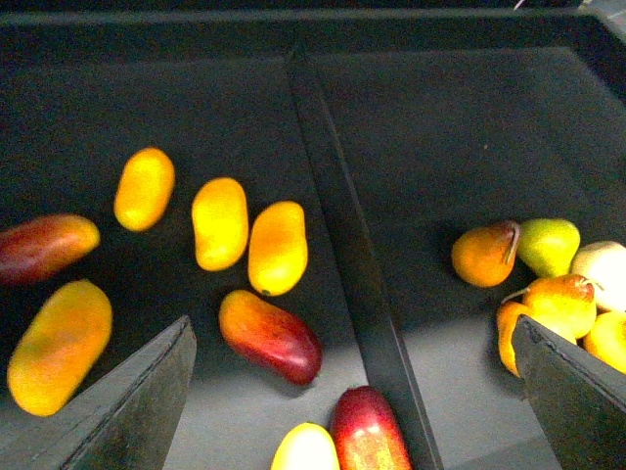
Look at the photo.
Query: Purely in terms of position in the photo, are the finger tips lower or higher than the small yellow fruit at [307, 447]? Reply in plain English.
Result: In the photo, the finger tips appear higher than the small yellow fruit at [307, 447].
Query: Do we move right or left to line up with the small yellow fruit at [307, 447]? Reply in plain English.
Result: Left, that's it.
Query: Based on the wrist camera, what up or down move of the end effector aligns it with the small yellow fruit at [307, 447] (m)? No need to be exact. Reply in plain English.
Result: 0.25 meters down.
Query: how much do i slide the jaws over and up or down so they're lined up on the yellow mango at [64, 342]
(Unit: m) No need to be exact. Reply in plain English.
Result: The offset is 0.23 meters left and 0.18 meters down.
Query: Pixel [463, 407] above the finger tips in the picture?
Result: No.
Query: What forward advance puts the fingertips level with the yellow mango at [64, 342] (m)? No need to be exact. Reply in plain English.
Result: 0.18 meters along the approach axis.
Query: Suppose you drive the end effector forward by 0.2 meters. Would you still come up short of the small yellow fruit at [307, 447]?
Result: No.
